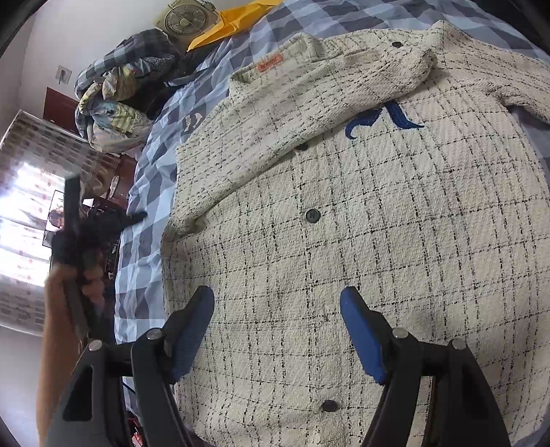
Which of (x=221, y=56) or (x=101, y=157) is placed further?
(x=101, y=157)

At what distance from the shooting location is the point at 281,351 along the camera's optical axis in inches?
7.59

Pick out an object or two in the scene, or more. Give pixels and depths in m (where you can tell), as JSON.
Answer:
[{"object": "bright window", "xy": [11, 222]}, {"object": "cream jacket", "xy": [366, 211], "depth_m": 0.182}, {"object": "checked bedspread", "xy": [147, 247], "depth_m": 0.430}, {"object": "small fan", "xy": [183, 21]}, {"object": "yellow envelope", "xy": [240, 14]}]

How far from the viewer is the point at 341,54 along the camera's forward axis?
0.269 meters

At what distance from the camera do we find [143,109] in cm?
118.6

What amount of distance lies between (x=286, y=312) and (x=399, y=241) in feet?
0.406

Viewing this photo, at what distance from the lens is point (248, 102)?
33.8cm

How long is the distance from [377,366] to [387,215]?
13.7 centimetres

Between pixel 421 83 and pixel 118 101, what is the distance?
1534mm

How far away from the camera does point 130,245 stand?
504 mm

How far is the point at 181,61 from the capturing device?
0.639 m

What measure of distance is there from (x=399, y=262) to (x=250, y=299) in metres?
0.155

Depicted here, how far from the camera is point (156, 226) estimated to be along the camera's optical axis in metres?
0.427

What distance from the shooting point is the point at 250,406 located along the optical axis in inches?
7.15

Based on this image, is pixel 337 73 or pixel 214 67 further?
pixel 214 67

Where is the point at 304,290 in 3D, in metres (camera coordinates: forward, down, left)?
(0.197, 0.062, -0.027)

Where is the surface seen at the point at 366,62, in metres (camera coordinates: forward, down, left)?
(0.219, -0.219, -0.121)

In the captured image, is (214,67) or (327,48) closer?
(327,48)
